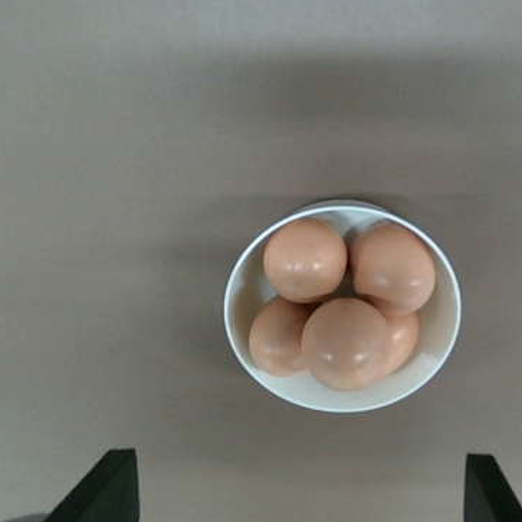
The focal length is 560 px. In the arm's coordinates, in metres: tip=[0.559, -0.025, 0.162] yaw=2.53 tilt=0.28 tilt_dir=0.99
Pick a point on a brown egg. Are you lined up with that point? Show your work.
Brown egg: at (305, 253)
Spot straight below the gripper: (314, 305)
Error right in the image ~ -0.003 m
Error up in the image ~ 0.022 m
Image right, in the arm's axes = (cos(yaw), sin(yaw)) = (cos(2.53), sin(2.53)) = (-0.819, 0.574)
Image up, in the arm's axes = (-sin(yaw), cos(yaw)) = (-0.574, -0.819)
Move = error right * image right + error up * image up = -0.003 * (-0.819, 0.574) + 0.022 * (-0.574, -0.819) = (-0.010, -0.020) m
New position = tip + move = (0.559, -0.025) + (-0.010, -0.020) = (0.549, -0.045) m
Distance to move = sqrt((-0.010)**2 + (-0.020)**2) = 0.022 m
Lined up (within 0.02 m)? 0.022 >= 0.02, so no
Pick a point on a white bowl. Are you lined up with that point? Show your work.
White bowl: at (248, 289)
Spot straight below the gripper: (314, 305)
Error right in the image ~ -0.035 m
Error up in the image ~ -0.006 m (measured parallel to the ground, though from here the point appears above the landing spot)
Image right, in the arm's axes = (cos(yaw), sin(yaw)) = (cos(2.53), sin(2.53)) = (-0.819, 0.574)
Image up, in the arm's axes = (-sin(yaw), cos(yaw)) = (-0.574, -0.819)
Move = error right * image right + error up * image up = -0.035 * (-0.819, 0.574) + (-0.006) * (-0.574, -0.819) = (0.032, -0.015) m
New position = tip + move = (0.559, -0.025) + (0.032, -0.015) = (0.591, -0.040) m
Distance to move = sqrt(0.032**2 + (-0.015)**2) = 0.035 m
Lined up (within 0.02 m)? 0.035 >= 0.02, so no
